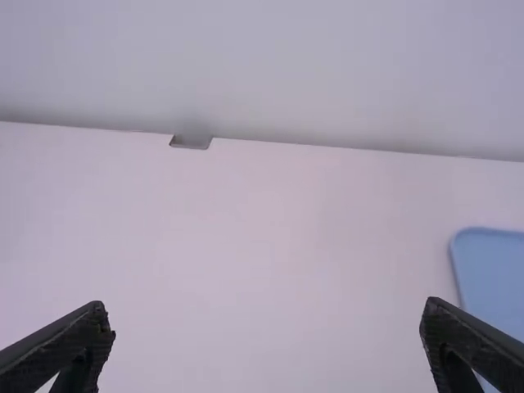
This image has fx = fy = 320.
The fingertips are 0.221 m off the work surface.
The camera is 0.315 m above the work surface.
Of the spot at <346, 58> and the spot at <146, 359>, the spot at <346, 58> is higher.
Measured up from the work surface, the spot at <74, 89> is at 0.060 m.
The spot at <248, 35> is 0.148 m above the work surface.
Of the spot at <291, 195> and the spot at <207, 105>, the spot at <207, 105> is higher.
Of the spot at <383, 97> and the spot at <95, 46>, the spot at <95, 46> is higher.
